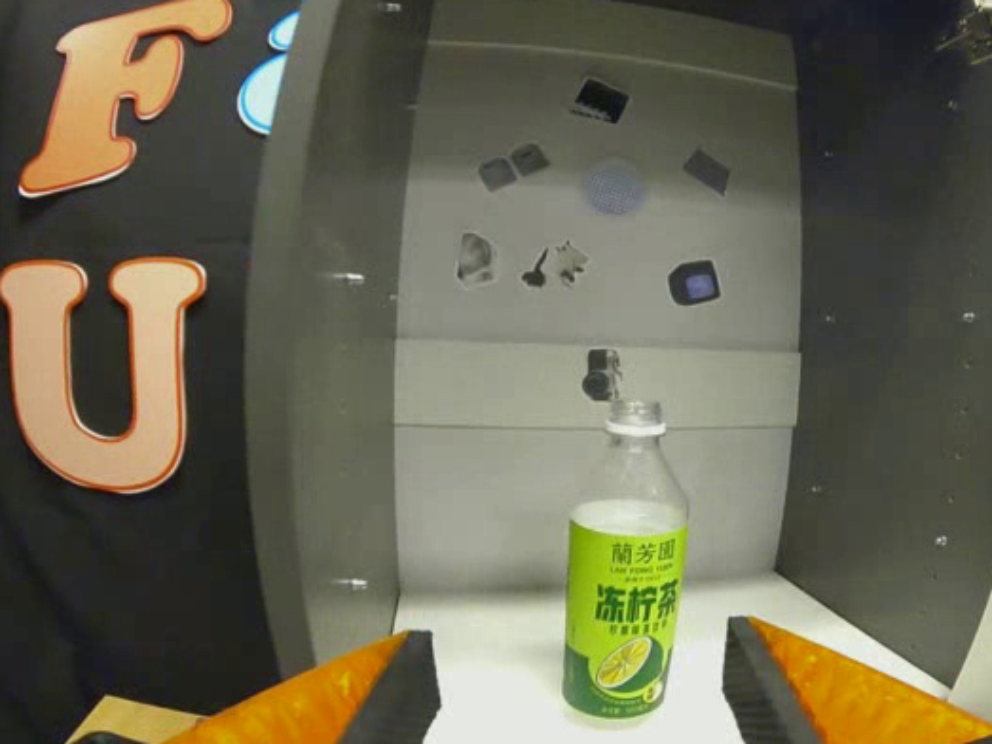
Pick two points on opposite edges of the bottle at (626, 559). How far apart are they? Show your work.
True size ≈ 1.6 cm
Opposite edges: (567, 555), (683, 563)
Size in pixels = sqrt((683 - 567)^2 + (563 - 555)^2) = 116 px
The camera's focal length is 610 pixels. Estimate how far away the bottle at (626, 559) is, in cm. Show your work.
Depth = focal length * true size / size in pixels = 610 * 1.6 / 116 = 8.4 cm
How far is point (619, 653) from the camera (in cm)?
8.0
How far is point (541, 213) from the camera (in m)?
0.140
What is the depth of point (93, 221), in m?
0.153
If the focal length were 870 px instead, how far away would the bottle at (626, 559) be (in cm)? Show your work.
Depth = focal length * true size / size in pixels = 870 * 1.6 / 116 = 12.0 cm
